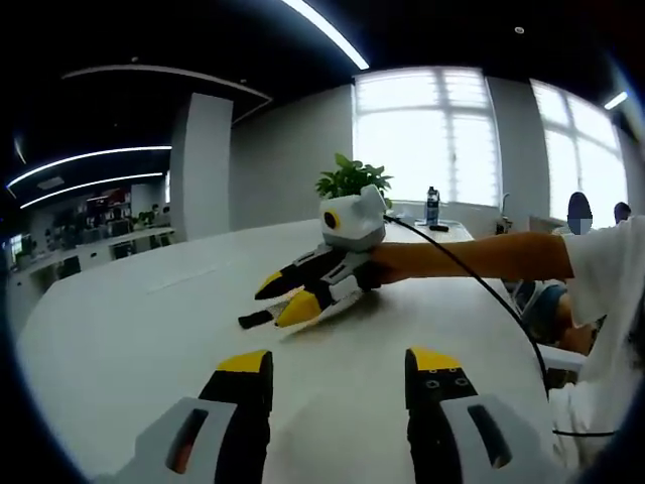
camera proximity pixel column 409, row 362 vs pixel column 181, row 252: pixel column 409, row 362
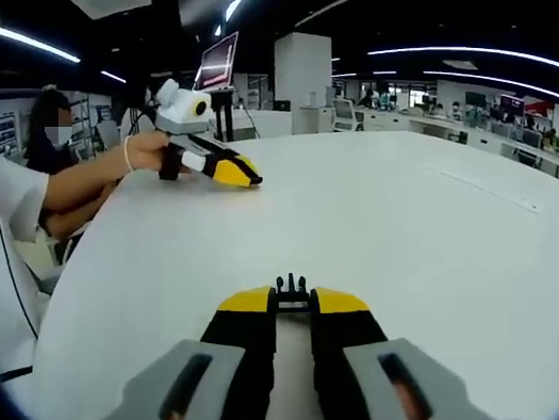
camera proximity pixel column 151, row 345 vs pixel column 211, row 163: pixel column 151, row 345
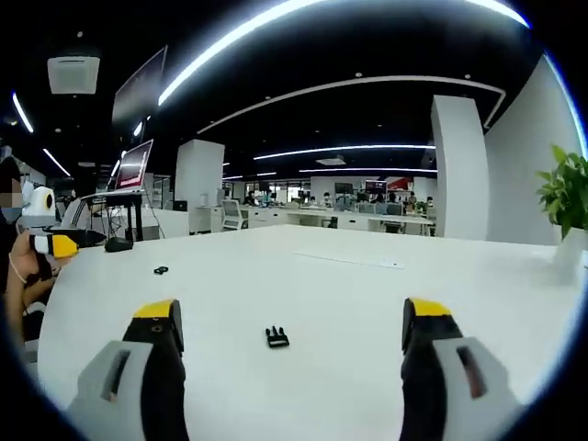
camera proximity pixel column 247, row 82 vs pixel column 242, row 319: pixel column 242, row 319
